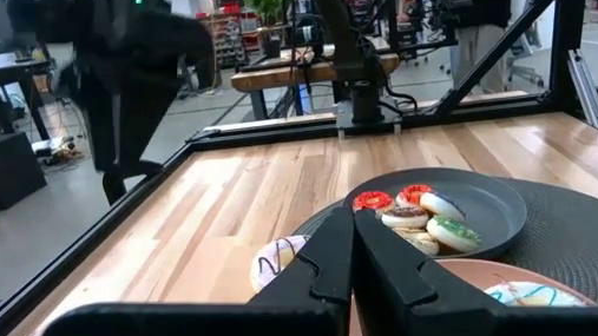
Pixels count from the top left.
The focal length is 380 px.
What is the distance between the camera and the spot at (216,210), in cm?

54.2 cm from the camera.

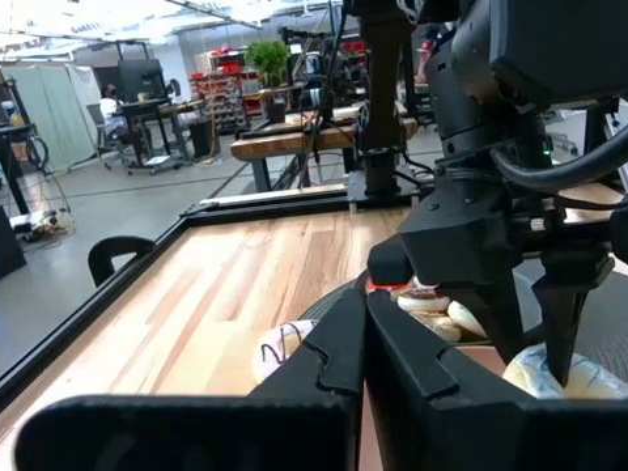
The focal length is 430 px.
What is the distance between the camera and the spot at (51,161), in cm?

453.0 cm from the camera.

